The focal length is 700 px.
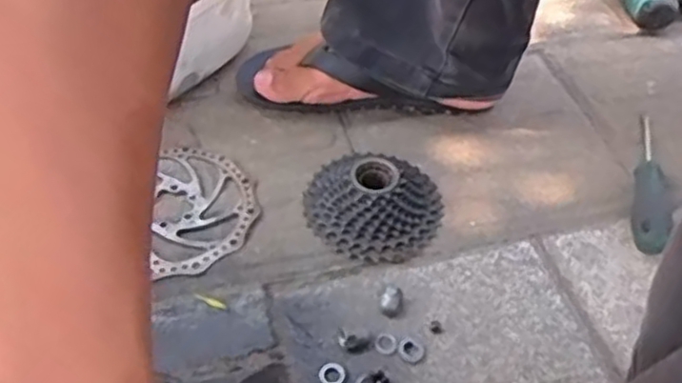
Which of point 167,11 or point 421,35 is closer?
point 167,11

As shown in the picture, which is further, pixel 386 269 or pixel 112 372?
pixel 386 269

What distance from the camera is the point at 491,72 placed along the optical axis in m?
0.660

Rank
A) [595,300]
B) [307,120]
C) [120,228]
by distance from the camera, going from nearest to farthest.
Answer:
1. [120,228]
2. [595,300]
3. [307,120]

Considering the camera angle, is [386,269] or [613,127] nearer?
[386,269]

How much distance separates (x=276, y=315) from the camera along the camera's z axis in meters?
0.556

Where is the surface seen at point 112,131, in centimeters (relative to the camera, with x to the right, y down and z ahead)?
(-7.6, -2.0, 23.3)

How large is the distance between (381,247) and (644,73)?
0.399 m

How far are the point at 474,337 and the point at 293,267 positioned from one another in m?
0.159

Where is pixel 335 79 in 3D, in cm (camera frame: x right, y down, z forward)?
(-0.5, -11.0, 68.5)

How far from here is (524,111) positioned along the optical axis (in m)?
0.742

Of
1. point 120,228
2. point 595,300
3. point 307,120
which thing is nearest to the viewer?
point 120,228

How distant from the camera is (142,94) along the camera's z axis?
24.0 centimetres

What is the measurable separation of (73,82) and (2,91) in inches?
0.86

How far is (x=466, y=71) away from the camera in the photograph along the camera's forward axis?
0.653m

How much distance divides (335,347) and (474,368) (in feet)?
0.353

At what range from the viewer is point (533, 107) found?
74.8 cm

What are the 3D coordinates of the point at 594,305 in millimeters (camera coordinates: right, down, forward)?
(210, 94, 577)

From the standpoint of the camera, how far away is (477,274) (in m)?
0.591

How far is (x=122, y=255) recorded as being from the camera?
0.240 metres

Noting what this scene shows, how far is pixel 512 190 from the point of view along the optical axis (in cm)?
66.0

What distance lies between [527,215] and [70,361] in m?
0.485

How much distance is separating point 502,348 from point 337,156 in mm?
236
